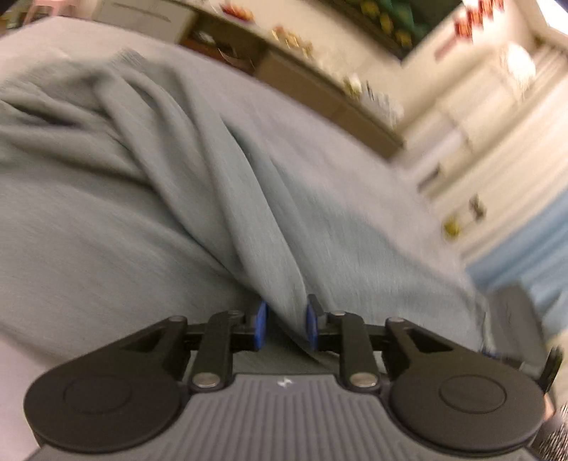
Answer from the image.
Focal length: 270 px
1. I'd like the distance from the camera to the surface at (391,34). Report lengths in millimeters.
1274
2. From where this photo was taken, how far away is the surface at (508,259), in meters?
1.379
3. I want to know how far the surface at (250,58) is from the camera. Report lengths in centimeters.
137.7
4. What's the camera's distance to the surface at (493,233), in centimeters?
148.9
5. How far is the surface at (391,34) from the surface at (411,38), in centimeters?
15.4
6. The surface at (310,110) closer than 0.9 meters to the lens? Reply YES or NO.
NO
